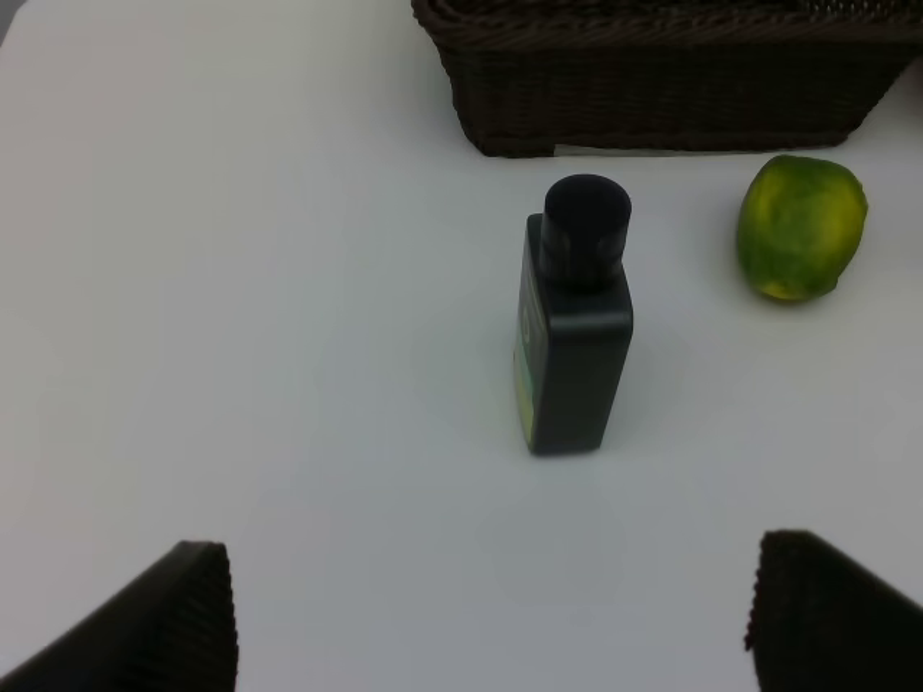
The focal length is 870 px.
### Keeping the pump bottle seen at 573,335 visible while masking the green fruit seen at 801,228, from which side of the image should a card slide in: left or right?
right

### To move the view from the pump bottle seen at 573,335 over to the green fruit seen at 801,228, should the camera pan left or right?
right

